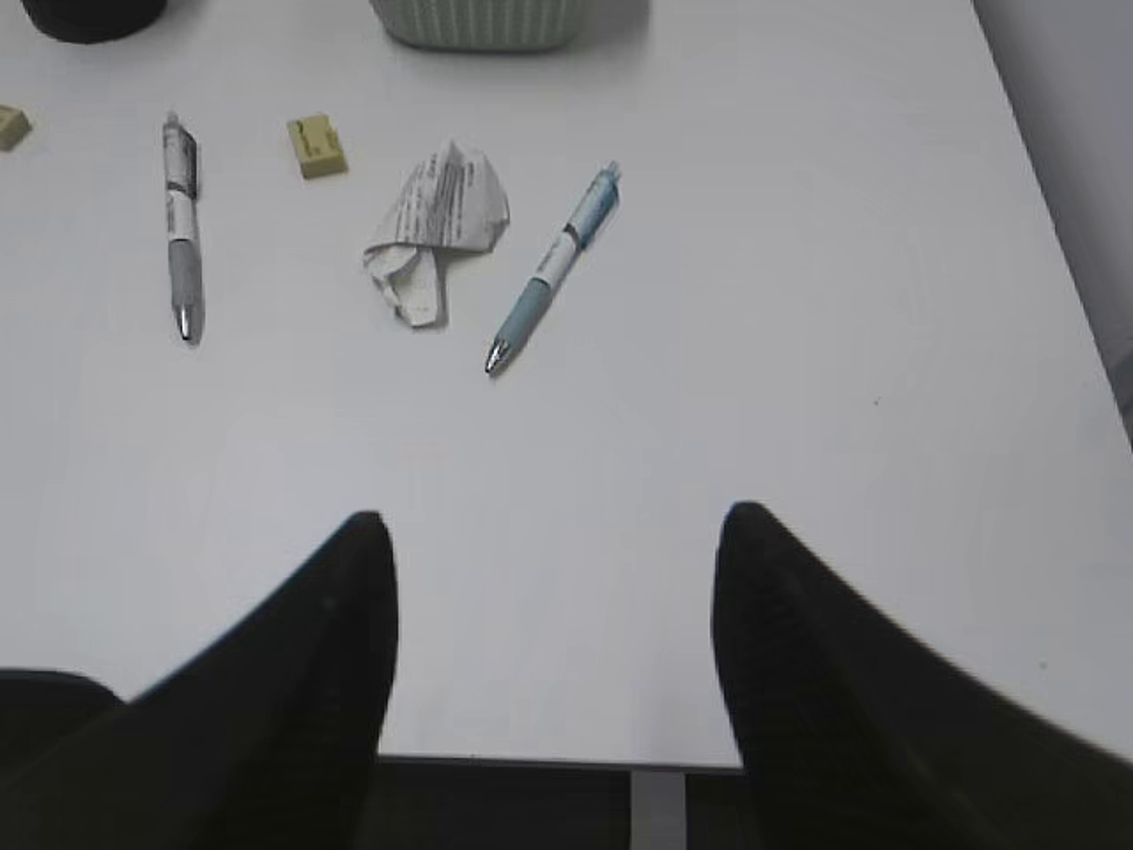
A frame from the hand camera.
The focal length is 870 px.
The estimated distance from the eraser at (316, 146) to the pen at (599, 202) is 6 inches.
